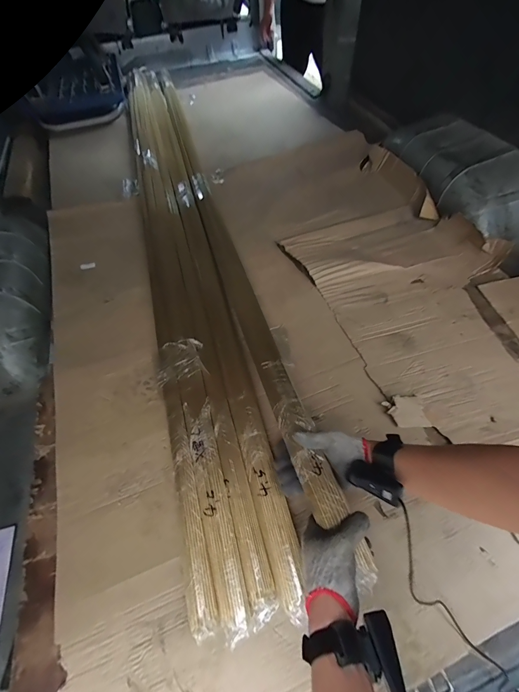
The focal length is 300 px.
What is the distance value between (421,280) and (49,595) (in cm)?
102.9

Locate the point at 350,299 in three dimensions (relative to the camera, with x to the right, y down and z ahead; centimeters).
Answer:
(23.9, -12.2, 78.3)

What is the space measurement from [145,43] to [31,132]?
1.180 m

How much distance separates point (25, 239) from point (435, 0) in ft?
4.684

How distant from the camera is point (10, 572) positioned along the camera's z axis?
0.515 metres

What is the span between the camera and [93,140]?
1510 mm

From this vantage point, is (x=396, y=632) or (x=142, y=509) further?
(x=142, y=509)

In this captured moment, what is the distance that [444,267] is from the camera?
812mm

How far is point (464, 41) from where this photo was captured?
0.918 metres

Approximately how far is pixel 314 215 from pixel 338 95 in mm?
794

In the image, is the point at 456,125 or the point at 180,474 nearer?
the point at 180,474

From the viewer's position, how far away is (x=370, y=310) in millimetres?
773

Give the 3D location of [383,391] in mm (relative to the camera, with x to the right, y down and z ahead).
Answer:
(268, 99, 643)

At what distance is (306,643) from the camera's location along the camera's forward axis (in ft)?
1.084

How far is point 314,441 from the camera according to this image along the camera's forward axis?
0.490 metres

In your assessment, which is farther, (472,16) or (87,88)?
(87,88)

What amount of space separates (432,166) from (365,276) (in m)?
0.445

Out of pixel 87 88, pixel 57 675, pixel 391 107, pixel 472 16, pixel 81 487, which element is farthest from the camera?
pixel 87 88

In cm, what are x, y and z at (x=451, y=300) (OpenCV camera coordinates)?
(48.9, -11.6, 75.7)

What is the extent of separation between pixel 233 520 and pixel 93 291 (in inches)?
28.05

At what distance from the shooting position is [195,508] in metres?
0.511

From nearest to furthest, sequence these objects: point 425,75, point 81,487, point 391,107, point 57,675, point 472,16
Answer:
point 57,675, point 81,487, point 472,16, point 425,75, point 391,107

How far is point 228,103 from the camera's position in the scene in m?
1.504
